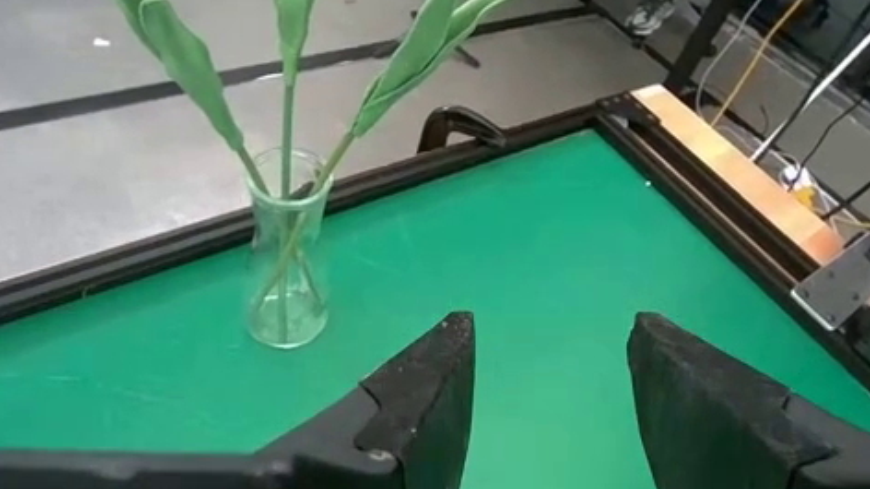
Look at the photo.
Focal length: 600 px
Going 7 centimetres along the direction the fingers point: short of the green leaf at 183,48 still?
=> Yes.
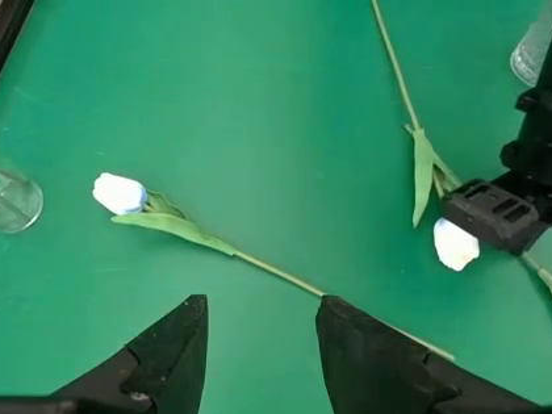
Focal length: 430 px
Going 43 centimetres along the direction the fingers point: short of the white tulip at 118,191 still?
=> No.
